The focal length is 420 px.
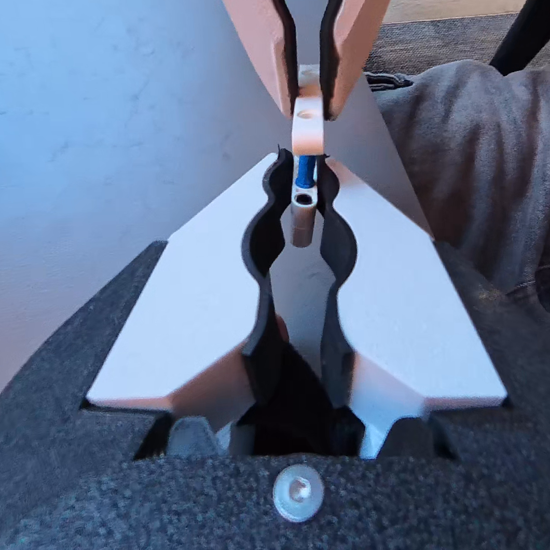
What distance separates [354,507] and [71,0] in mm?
226

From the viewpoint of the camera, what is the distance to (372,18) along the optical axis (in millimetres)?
99

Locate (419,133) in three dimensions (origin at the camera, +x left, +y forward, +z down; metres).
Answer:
(-0.122, 0.325, -0.120)

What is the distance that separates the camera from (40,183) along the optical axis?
6.38 inches

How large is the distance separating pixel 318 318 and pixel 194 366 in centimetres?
9.6

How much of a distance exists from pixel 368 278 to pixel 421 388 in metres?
0.025

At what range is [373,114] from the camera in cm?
19.0

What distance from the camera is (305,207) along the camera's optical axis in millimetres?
118

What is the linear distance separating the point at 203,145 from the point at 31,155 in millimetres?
65

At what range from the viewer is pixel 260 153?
0.177 m

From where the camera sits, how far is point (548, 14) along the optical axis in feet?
1.208

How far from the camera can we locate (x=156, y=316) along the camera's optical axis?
3.20 inches

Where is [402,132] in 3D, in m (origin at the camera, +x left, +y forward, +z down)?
(-0.108, 0.326, -0.121)

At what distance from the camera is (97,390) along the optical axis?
7.1cm

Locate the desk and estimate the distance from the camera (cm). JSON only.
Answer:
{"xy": [24, 27], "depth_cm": 17.6}
